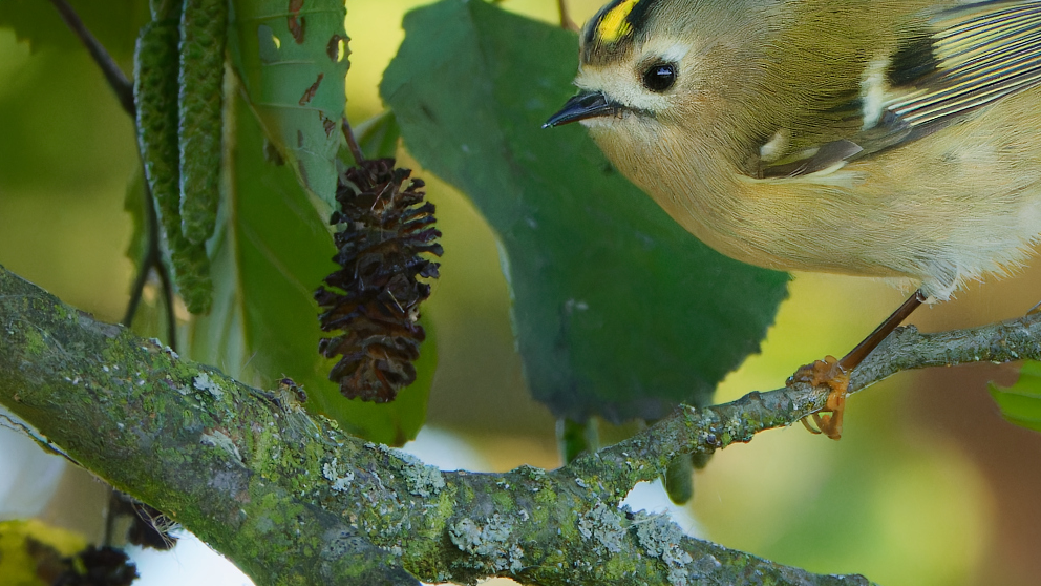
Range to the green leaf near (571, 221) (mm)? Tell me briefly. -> The depth is 209 mm.
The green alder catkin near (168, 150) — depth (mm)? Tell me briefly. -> About 184 mm from the camera.
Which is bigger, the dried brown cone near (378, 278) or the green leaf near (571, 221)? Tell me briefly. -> The bigger one is the green leaf.
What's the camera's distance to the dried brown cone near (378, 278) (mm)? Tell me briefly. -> Looks like 180 mm.
